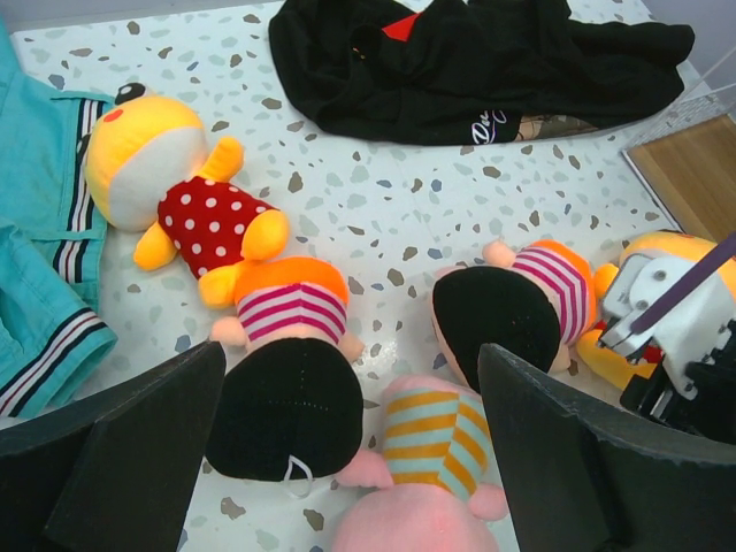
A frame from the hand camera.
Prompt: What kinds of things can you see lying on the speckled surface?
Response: Plush toys and folded clothes

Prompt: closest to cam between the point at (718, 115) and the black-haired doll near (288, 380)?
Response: The black-haired doll near (288, 380)

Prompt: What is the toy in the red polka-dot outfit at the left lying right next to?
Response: A teal garment with striped trim

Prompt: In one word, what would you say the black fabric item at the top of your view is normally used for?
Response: Wearing

